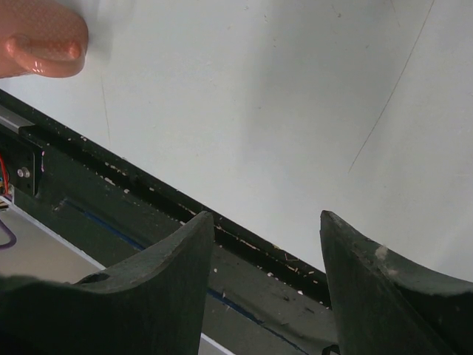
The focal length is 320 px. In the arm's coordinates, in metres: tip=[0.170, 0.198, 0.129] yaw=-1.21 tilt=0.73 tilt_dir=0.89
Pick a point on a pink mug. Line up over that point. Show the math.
Pink mug: pixel (18, 37)
Where the gripper would land: (327, 164)
Offset right in the image ≈ -0.223 m
Offset up in the image ≈ 0.096 m
Image right, in the arm's axes = (cos(yaw), sin(yaw)) = (cos(-1.21), sin(-1.21)) = (0.353, -0.936)
Image up, in the arm's axes = (-sin(yaw), cos(yaw)) = (0.936, 0.353)
Move = offset right × image right + offset up × image up = -0.223 × (0.353, -0.936) + 0.096 × (0.936, 0.353) = (0.011, 0.243) m
New position = tip + move = (0.170, 0.198) + (0.011, 0.243) = (0.181, 0.441) m
Length of the move = √(0.011² + 0.243²) = 0.243 m
Already lined up (within 0.02 m)? 0.243 ≥ 0.02, so no
